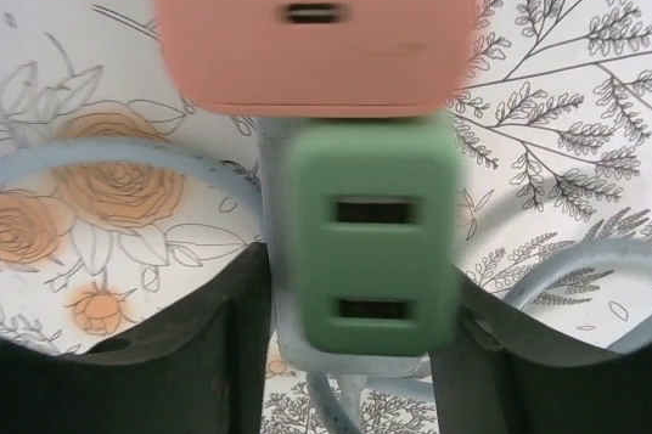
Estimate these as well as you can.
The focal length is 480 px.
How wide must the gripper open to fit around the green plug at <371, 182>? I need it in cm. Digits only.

2.6

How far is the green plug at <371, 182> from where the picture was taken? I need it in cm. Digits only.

7.3

